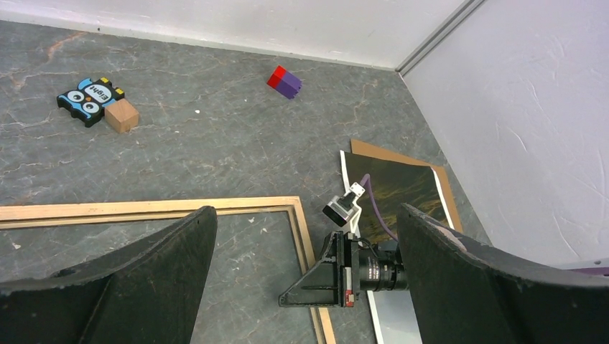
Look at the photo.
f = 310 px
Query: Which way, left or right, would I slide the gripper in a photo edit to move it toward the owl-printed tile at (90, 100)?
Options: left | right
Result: left
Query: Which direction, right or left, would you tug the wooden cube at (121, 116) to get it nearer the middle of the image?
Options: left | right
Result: right
